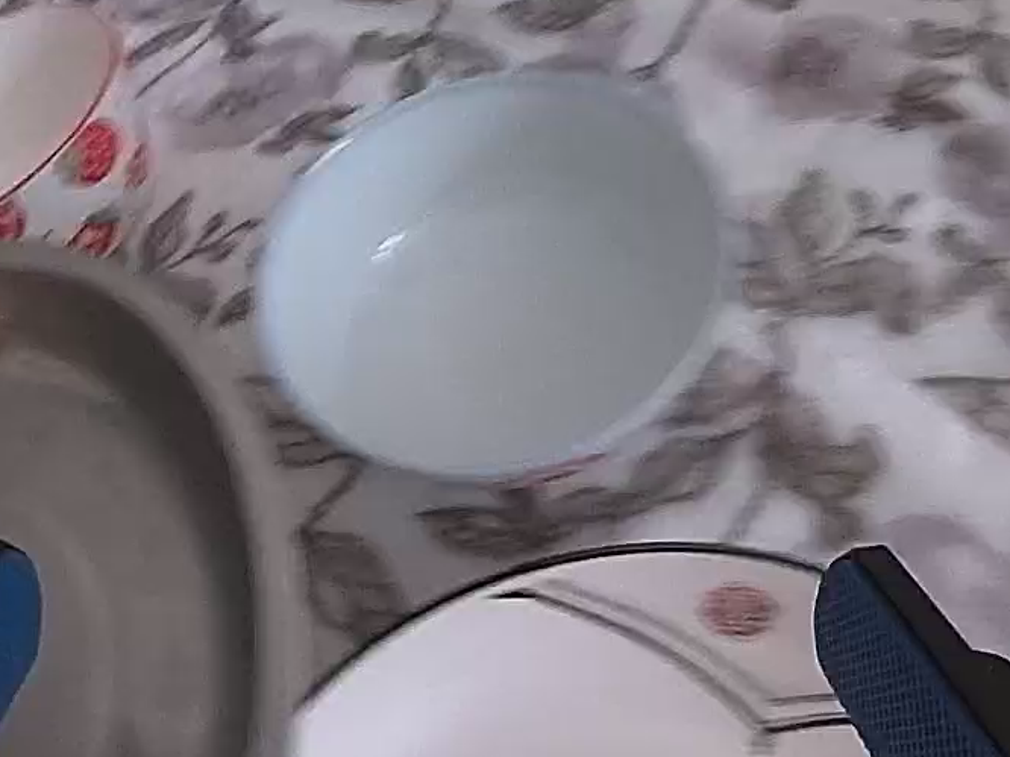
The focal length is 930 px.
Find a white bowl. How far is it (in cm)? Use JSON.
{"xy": [490, 288], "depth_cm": 25.0}
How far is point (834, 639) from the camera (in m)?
0.101
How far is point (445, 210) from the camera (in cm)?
25.9
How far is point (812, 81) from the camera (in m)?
0.289
